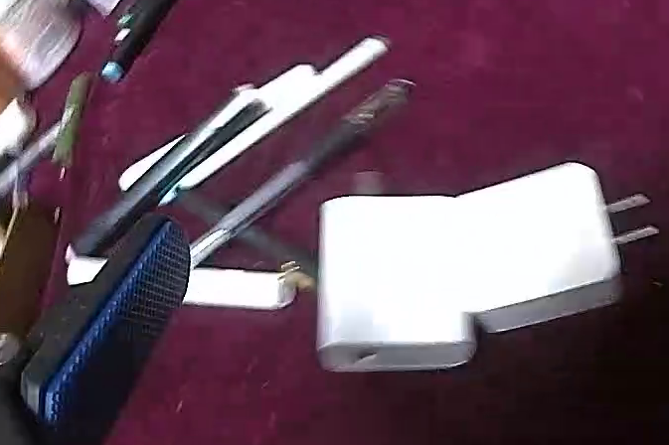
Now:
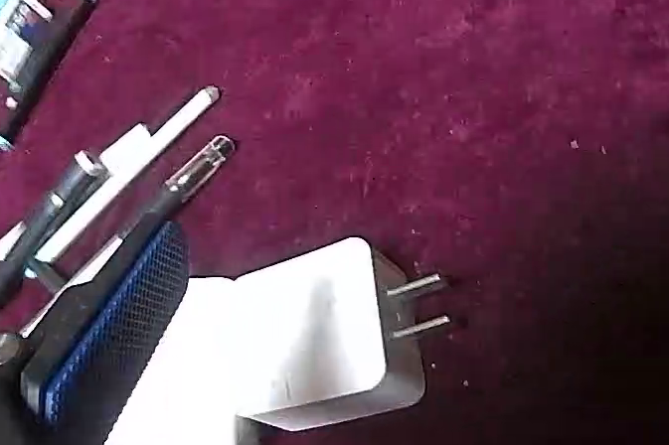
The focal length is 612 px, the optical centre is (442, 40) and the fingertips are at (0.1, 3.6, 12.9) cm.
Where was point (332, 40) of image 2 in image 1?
[501, 6]
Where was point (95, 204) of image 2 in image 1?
[251, 135]
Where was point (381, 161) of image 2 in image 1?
[564, 113]
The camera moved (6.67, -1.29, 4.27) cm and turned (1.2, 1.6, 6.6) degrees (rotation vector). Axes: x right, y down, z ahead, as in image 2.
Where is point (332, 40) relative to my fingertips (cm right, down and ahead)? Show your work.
In image 1: (501, 6)
Lens distortion: small
Without the rotation = (501, 6) rotated by (-1.2, -1.6, -6.6) degrees = (480, 13)
Parallax in x = 480 − 332 = 148 px
Pixels from centre = 480 − 442 = 38 px
Depth = (focal length × move right − pixels from centre × move ahead) / parallax = (612 × 6.67 − 38 × 4.27) / 148 = (4082.04 − 162.26) / 148 = 3919.78 / 148 = 26.5 cm
Right of the camera = (x − centre x) × depth / focal length = (332 − 442) × 26.5 / 612 = -4.8 cm
Down from the camera = (y − centre y) × depth / focal length = (40 − 40) × 26.5 / 612 = 0.0 cm
From the fingertips = (right, down, depth) − fingertips = (-4.8, 0.0, 26.5) − (0.1, 3.6, 12.9) = (-4.9, -3.6, 13.6) cm
Between the fingers? no
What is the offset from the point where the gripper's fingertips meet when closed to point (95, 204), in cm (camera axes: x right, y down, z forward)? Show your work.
In image 1: (251, 135)
Lens distortion: too large to triangulate
Depth by eye ≈ 25.1 cm
Right of the camera ≈ -16.6 cm
Down from the camera ≈ 7.8 cm
From the fingertips = (right, down, depth) − fingertips = (-16.6, 7.8, 25.1) − (0.1, 3.6, 12.9) = (-16.7, 4.2, 12.2) cm
Between the fingers? no
